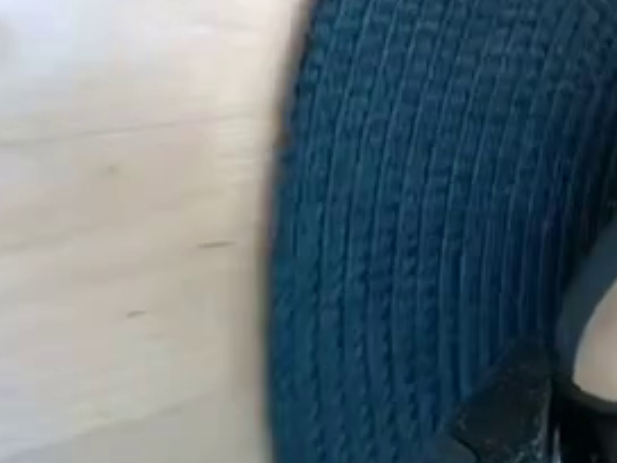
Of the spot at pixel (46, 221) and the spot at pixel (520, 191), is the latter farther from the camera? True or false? true
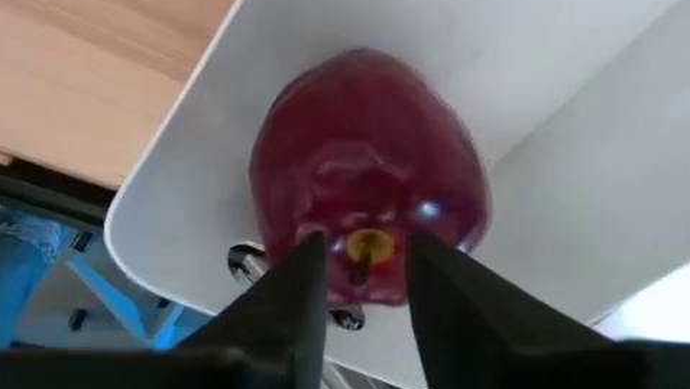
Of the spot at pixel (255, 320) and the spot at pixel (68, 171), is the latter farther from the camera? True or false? true
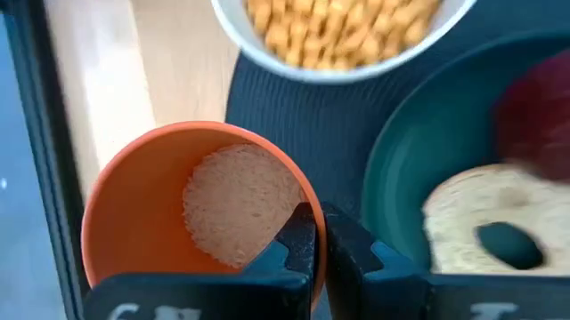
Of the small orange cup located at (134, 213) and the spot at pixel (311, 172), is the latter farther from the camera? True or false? true
